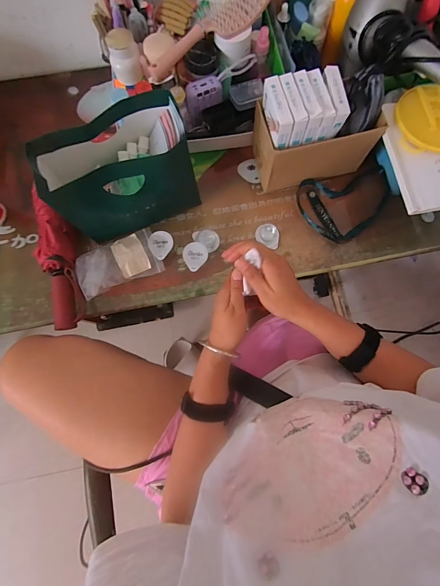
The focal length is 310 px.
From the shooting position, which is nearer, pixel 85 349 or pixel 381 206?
pixel 85 349

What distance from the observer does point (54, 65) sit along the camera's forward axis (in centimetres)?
64.2

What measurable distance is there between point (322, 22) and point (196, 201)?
39.5 cm

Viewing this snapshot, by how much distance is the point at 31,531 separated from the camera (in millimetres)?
1164

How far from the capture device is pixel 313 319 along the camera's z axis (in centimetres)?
41.3

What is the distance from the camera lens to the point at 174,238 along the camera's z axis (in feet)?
1.904

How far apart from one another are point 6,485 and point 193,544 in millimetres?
1211

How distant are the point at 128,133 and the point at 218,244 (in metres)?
0.230

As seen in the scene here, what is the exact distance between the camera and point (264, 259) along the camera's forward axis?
15.65 inches

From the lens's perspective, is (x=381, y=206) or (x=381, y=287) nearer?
(x=381, y=206)

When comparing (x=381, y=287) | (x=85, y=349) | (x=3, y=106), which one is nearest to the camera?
(x=85, y=349)

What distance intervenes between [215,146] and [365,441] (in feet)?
1.777

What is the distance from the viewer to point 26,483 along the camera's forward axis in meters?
1.175

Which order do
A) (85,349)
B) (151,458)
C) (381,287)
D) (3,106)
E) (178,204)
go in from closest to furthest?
(151,458), (85,349), (178,204), (3,106), (381,287)

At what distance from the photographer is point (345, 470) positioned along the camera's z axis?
0.254m

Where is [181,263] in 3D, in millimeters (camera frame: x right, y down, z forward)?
(-70, -55, 576)

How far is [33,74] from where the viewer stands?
2.134 feet

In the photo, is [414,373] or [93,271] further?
[93,271]

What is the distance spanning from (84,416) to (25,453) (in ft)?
3.233

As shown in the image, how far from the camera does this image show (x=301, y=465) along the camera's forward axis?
273 millimetres

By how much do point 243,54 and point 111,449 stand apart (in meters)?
0.675

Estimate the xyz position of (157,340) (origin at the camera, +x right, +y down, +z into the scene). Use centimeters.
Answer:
(-23.3, 17.8, 120.7)

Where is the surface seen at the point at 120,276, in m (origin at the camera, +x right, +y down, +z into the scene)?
(-0.167, -0.030, 0.536)
